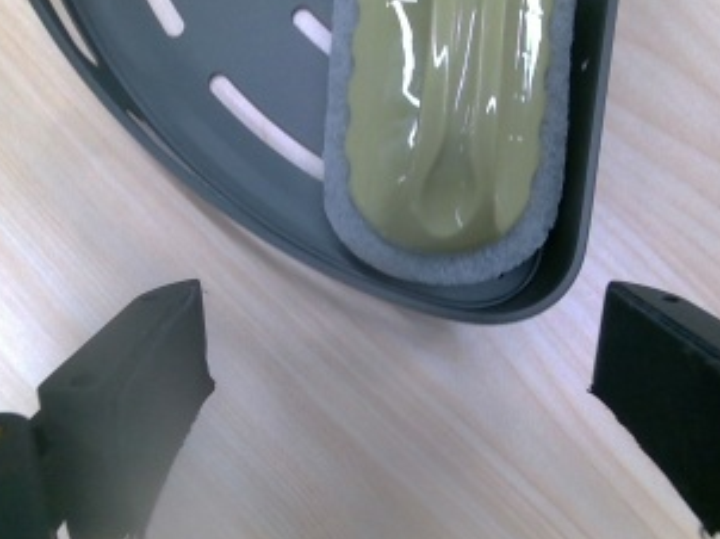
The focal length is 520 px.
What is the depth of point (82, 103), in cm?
20.1
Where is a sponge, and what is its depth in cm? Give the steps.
Pixel: (427, 256)
Opposite edges: (327, 125), (563, 142)
Size in the image = sqrt((563 - 327)**2 + (142 - 125)**2) = 237 px
Physical size ~ 7.9 cm
Distance from the camera = focal length * physical size / size in the image = 520 * 7.9 / 237 = 17.3 cm
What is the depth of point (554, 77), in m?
0.173
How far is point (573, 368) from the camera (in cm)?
19.6
